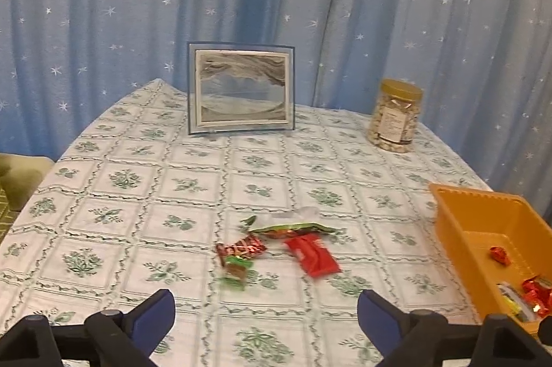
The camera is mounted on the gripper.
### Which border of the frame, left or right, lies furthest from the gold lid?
left

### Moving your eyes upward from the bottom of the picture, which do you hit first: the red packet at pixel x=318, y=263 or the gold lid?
the red packet

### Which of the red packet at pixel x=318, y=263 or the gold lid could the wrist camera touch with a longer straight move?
the gold lid

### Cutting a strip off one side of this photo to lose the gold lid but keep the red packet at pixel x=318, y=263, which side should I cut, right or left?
right

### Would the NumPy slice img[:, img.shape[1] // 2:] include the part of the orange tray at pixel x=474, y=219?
yes

